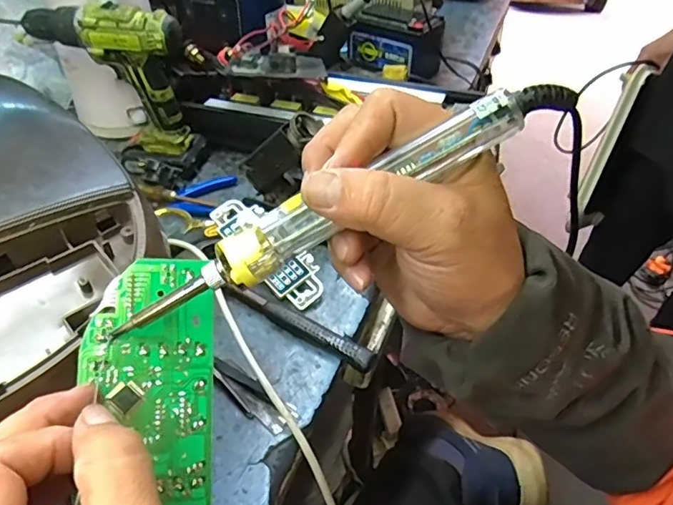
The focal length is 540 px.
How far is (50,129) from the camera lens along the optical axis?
35.5 cm

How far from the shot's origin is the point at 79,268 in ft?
1.000

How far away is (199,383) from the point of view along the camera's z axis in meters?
0.272

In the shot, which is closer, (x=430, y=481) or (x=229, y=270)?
(x=229, y=270)

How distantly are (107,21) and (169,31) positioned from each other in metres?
0.072

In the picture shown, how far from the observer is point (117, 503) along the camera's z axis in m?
0.188

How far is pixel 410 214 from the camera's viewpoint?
0.712 feet

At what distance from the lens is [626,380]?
0.956ft

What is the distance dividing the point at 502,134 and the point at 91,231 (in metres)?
0.235

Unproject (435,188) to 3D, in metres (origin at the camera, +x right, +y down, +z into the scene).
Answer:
(0.042, -0.027, 0.227)

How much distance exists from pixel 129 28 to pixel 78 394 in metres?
0.523

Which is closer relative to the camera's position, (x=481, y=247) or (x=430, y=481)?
(x=481, y=247)

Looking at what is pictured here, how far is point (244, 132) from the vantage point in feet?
2.514

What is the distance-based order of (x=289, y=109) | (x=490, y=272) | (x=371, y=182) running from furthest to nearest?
(x=289, y=109)
(x=490, y=272)
(x=371, y=182)

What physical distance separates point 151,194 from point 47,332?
1.457 ft

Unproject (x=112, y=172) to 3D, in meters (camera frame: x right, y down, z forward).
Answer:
(-0.140, -0.050, 0.335)

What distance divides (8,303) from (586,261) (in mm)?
1587

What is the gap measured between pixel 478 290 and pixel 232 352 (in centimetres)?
33.4

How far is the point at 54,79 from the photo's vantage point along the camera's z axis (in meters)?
0.870

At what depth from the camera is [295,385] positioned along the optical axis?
496 millimetres

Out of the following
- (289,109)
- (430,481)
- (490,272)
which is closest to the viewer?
(490,272)

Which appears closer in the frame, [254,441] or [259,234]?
[259,234]

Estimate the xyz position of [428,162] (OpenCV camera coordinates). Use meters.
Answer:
(0.041, -0.040, 0.236)
